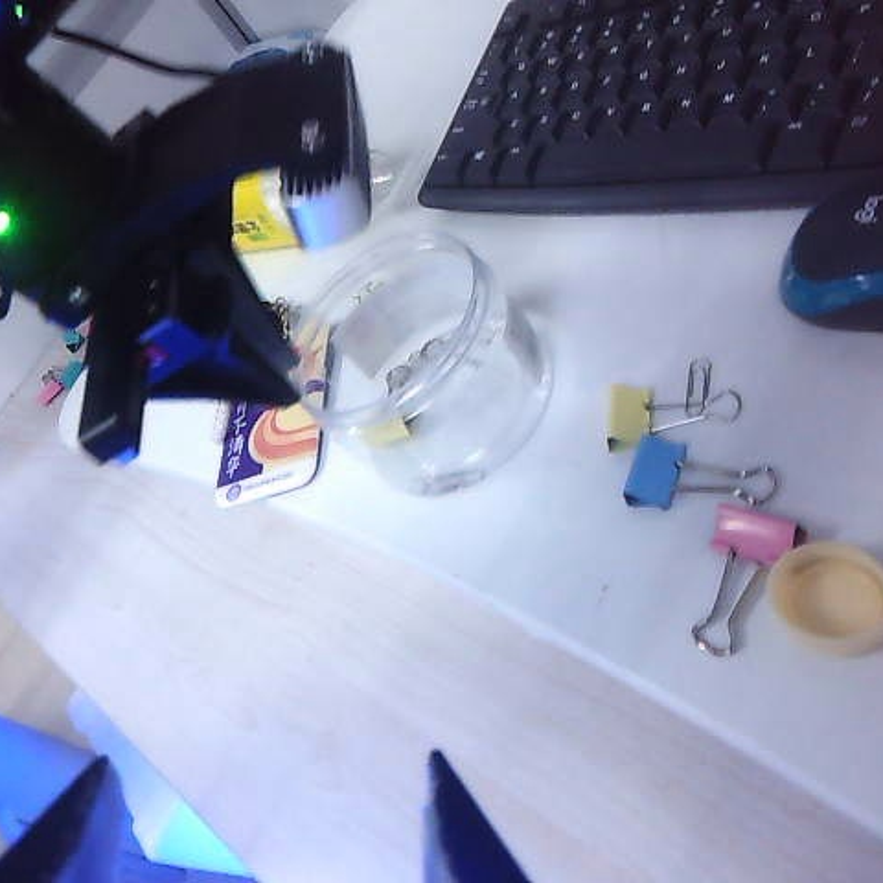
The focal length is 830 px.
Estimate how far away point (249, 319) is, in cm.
31.5
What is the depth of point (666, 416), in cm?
32.6
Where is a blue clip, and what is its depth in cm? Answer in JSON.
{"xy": [653, 477], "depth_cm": 30.6}
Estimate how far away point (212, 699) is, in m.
0.473
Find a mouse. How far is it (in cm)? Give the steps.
Position in the image: (858, 267)
Endpoints: (857, 184), (857, 330)
Span in pixels = 330 - 184 = 146 px
Actual span ≈ 4.9 cm
Distance from the camera = focal length * actual span / span in pixels = 830 * 4.9 / 146 = 27.9 cm
